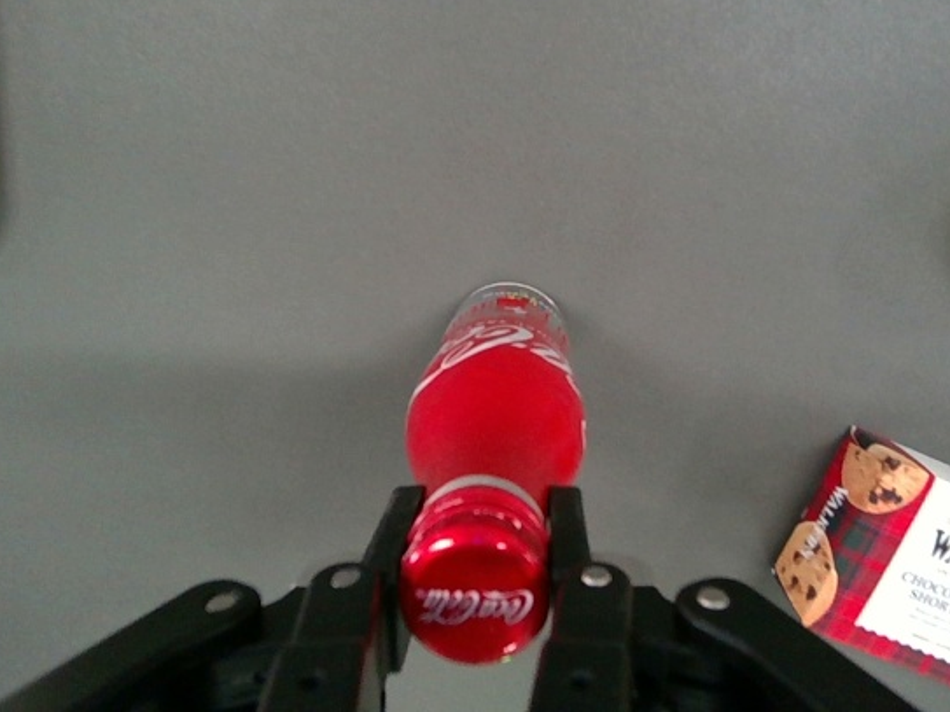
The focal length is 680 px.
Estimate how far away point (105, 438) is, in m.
0.308
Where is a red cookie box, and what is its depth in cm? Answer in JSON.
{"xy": [910, 562], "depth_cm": 27.7}
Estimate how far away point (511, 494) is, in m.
0.135
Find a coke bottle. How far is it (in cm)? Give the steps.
Pixel: (495, 413)
Endpoints: (413, 470), (574, 476)
Apparent size = √((574 - 413)² + (476 - 470)²) = 161 px
Physical size ≈ 4.1 cm
Depth = focal length · physical size / apparent size = 680 · 4.1 / 161 = 17.3 cm
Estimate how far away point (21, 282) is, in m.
0.295
